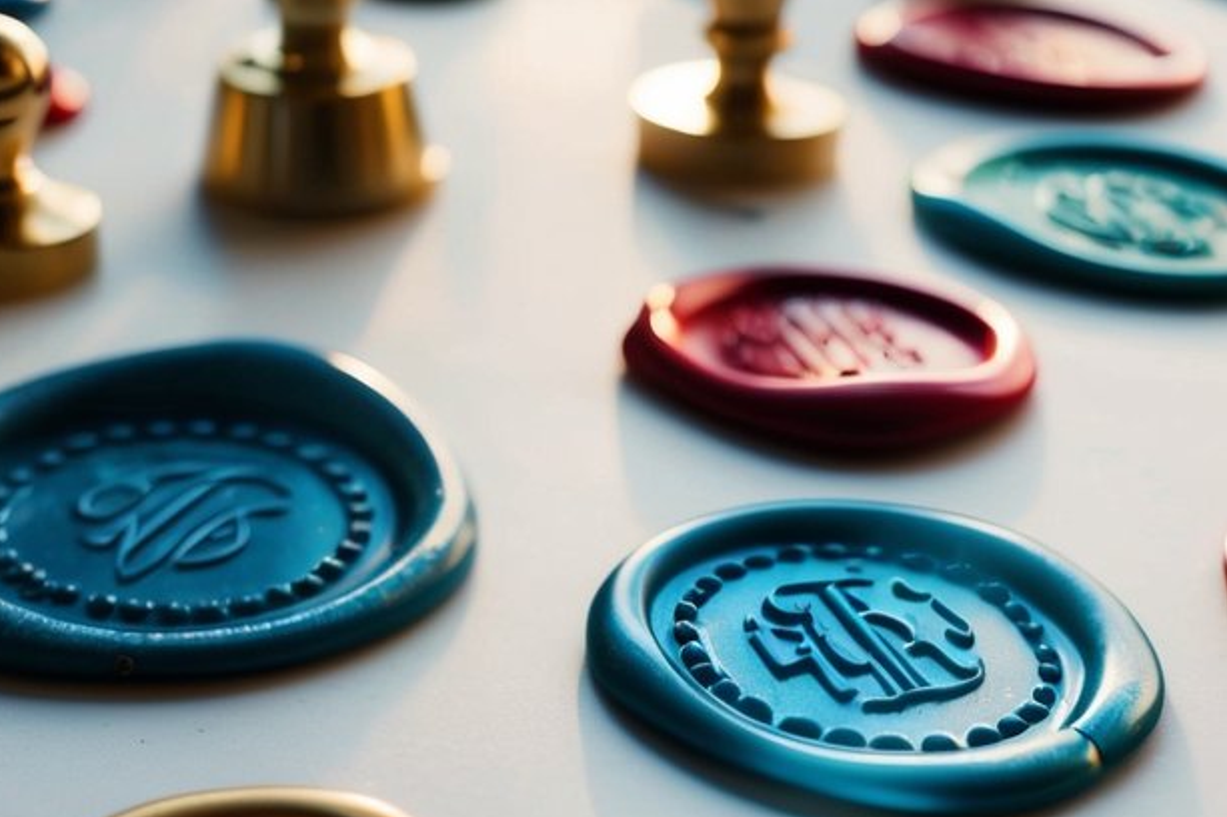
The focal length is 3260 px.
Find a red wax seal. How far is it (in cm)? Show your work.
Location: (833, 357)
Endpoints: (629, 339), (1033, 373)
Size in the image = sqrt((1033 - 629)**2 + (373 - 339)**2) = 405 px
Real size ~ 2.6 cm
Distance from the camera = focal length * real size / size in the image = 3260 * 2.6 / 405 = 20.9 cm
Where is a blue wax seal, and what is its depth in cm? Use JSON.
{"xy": [169, 519], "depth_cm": 19.3}
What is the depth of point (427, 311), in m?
0.22
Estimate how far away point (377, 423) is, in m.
0.20
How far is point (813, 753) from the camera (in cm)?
17.3
